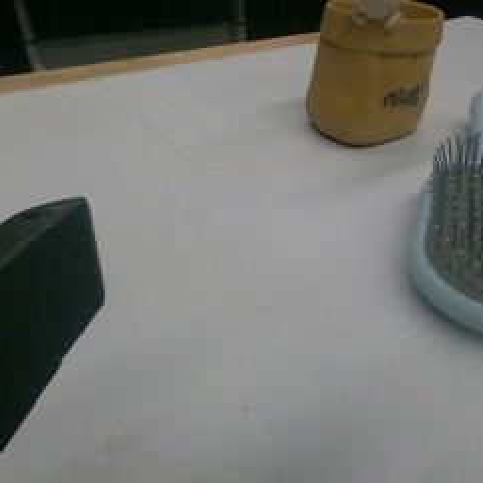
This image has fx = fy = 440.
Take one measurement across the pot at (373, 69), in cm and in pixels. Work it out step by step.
Physical size ≈ 7.5 cm
Edge pixels: (315, 60), (428, 82)
Size in pixels = √((428 − 315)² + (82 − 60)²) = 115 px
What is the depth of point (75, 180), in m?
0.241
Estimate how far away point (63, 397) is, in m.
0.141
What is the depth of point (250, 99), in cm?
34.8
